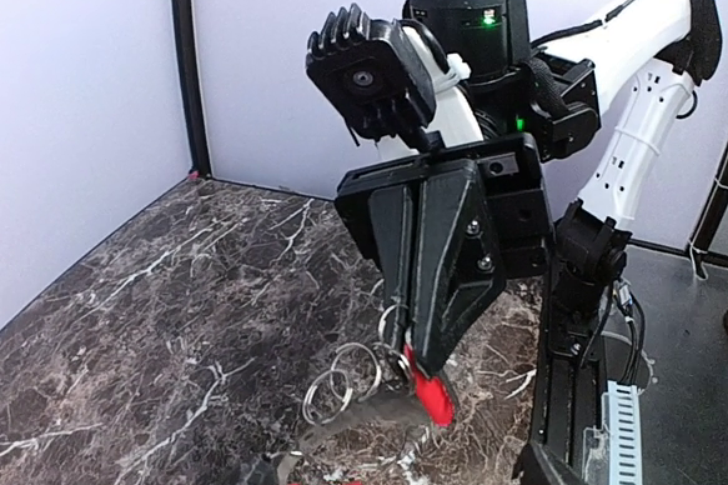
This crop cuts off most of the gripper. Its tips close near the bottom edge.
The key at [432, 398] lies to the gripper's right.
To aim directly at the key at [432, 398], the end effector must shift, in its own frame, down.
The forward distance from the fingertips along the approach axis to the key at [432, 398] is 0.06 metres.
